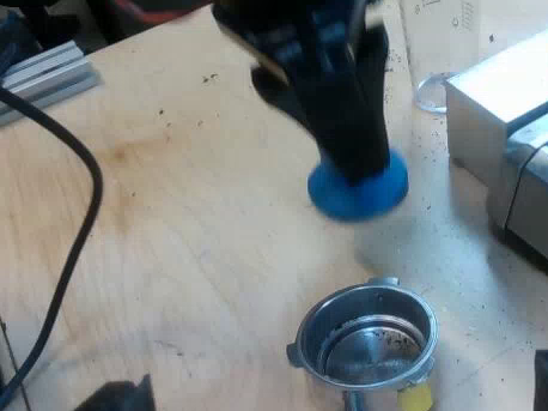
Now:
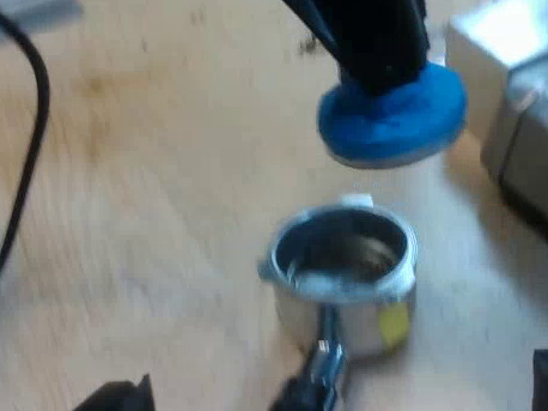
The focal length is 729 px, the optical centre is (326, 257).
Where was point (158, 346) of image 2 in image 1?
[197, 410]
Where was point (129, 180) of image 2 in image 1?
[158, 247]
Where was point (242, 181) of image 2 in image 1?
[263, 242]
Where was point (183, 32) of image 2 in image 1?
[197, 96]
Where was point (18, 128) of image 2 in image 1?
[51, 202]
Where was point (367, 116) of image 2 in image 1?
moved
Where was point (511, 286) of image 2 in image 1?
[523, 332]
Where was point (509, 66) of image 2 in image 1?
[506, 122]
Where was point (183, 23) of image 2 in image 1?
[196, 87]
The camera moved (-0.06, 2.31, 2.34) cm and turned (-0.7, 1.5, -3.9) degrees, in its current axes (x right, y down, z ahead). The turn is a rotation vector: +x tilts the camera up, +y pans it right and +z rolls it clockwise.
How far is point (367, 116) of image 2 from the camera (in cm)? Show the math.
In image 1: it moved, so can't triangulate
Depth by eye ≈ 23.2 cm
